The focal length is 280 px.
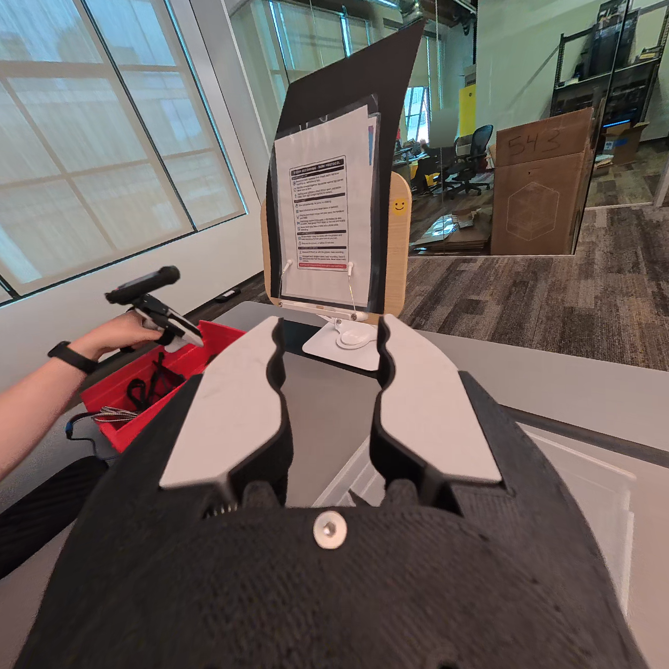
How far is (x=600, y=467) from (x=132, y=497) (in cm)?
34.0

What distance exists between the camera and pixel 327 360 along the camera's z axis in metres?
0.634

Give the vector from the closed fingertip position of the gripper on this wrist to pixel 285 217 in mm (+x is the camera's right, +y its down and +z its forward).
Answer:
(-94, -222, 405)

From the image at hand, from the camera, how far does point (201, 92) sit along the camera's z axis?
2.895 meters

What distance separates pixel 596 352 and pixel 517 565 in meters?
1.815

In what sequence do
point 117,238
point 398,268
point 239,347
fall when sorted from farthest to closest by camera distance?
point 117,238, point 398,268, point 239,347

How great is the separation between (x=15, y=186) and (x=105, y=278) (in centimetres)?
79.1

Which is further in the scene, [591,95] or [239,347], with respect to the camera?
[591,95]

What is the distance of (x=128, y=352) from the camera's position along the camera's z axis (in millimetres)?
2559

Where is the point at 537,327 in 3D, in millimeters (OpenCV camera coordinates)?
(1176, -43, 1623)

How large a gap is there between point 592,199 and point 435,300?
8.621ft

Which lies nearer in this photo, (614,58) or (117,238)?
(117,238)

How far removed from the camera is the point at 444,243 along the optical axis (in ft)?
9.126

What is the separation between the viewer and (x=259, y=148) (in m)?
3.105

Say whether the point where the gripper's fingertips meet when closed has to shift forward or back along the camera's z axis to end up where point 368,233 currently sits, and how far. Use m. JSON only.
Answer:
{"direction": "forward", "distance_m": 0.304}

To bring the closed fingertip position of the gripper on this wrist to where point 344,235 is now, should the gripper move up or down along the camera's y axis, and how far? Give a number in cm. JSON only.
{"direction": "up", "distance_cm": 16.1}

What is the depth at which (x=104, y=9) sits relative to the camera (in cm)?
226.9

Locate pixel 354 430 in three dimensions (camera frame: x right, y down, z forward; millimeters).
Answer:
(33, 157, 459)

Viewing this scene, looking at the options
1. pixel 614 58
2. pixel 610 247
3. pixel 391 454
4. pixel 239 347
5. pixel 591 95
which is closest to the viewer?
pixel 391 454

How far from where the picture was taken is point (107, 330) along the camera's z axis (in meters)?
0.512

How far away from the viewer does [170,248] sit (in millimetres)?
2842

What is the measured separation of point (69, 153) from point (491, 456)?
3.392m

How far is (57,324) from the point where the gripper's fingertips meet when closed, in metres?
3.081

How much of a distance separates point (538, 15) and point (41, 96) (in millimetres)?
6673

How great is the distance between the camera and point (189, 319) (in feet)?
9.883

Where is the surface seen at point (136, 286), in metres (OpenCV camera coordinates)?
(-0.365, -0.088, 0.517)
